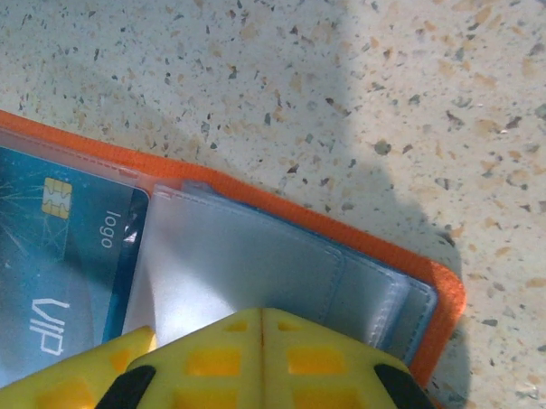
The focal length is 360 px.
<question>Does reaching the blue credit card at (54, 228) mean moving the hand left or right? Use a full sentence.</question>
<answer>To line up with the blue credit card at (54, 228), the gripper must shift left.</answer>
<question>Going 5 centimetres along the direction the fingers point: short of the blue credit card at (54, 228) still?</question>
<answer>No.</answer>
